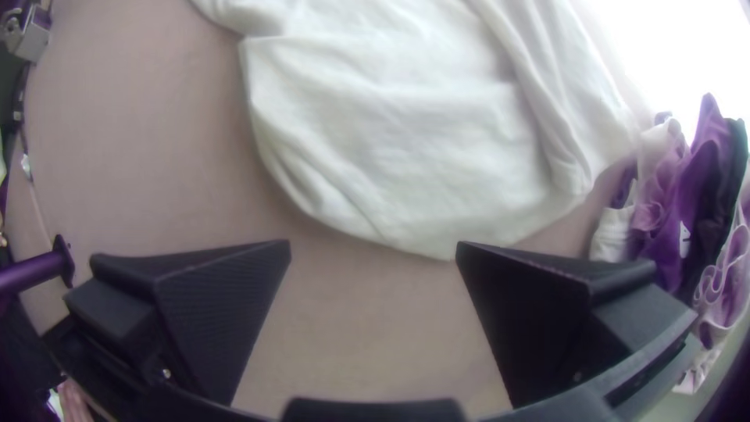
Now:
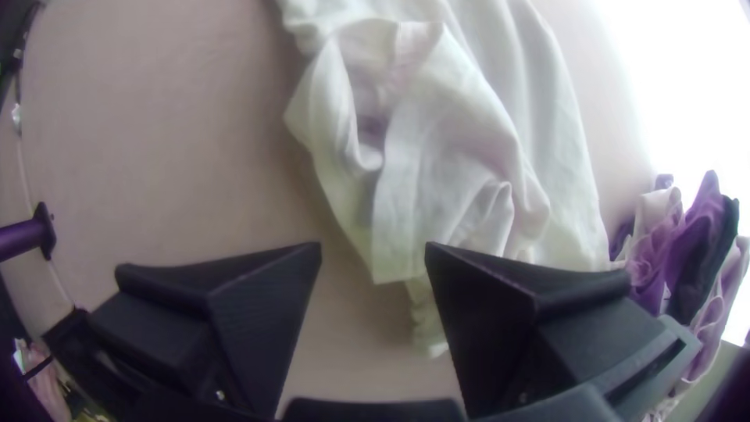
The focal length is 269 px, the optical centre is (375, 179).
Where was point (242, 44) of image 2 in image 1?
[205, 61]
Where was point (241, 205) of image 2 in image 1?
[220, 202]
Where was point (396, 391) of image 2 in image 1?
[404, 378]
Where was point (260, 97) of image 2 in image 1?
[224, 103]
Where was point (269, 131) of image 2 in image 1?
[235, 131]
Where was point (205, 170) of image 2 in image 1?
[188, 176]
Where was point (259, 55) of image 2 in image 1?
[220, 67]
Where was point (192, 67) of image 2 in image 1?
[167, 90]
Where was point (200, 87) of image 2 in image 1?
[175, 106]
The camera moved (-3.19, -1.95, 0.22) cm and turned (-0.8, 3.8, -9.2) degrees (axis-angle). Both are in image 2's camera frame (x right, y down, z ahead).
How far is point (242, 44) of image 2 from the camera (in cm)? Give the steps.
In image 1: (205, 61)
Lens distortion: too large to triangulate
Depth ≈ 13.5 cm
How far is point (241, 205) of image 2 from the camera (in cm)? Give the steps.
In image 1: (220, 202)
Lens distortion: too large to triangulate
Depth ≈ 14.2 cm
